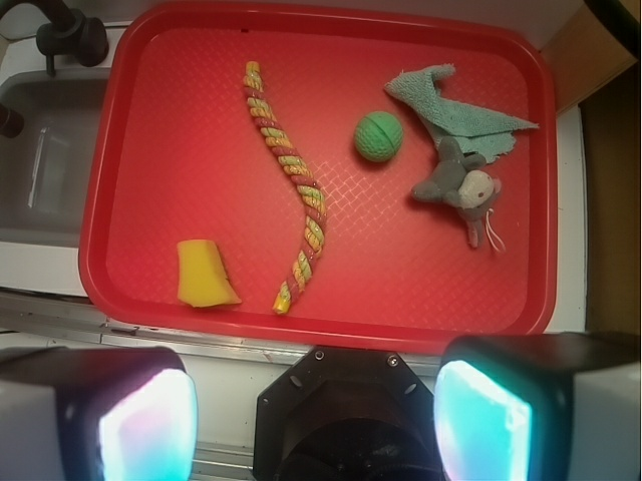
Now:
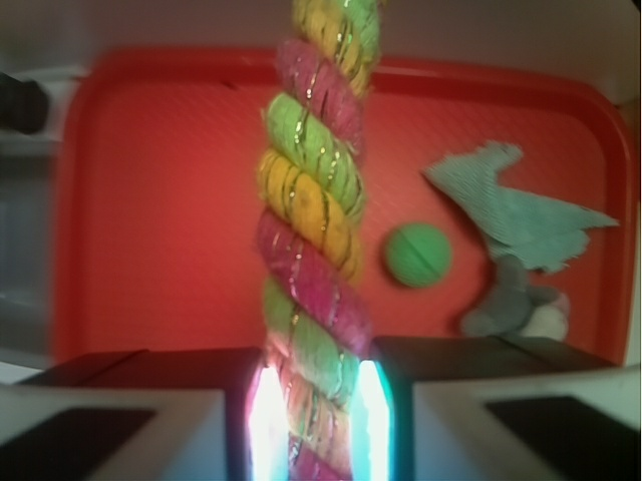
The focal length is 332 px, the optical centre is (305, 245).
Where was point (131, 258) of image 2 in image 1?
[162, 148]
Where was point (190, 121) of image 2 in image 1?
[214, 53]
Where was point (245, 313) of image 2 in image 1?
[248, 189]
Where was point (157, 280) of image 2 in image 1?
[181, 164]
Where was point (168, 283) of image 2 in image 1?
[189, 166]
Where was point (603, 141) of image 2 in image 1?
[523, 71]
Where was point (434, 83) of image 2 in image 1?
[390, 28]
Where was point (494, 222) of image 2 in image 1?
[434, 113]
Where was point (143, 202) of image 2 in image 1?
[175, 108]
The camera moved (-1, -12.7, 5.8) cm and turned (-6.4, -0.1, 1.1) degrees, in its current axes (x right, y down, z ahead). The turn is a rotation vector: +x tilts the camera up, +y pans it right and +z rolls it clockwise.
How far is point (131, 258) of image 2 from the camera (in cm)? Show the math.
In image 1: (162, 148)
Lens distortion: small
Corrected for the turn = (162, 148) rotated by (6.4, 0.1, -1.1) degrees = (155, 109)
Shift in y = 109 - 258 = -149 px
Pixels from centre = 109 - 245 = -136 px
Depth = (focal length × move down - pixels from centre × move ahead) / shift = (332 × (-12.7) - (-136) × 5.8) / (-149) = (-4216.4 - (-788.8)) / (-149) = -3427.6 / (-149) = 23.0 cm
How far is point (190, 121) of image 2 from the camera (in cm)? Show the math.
In image 1: (214, 53)
Lens distortion: too large to triangulate
Estimated depth ≈ 22.2 cm
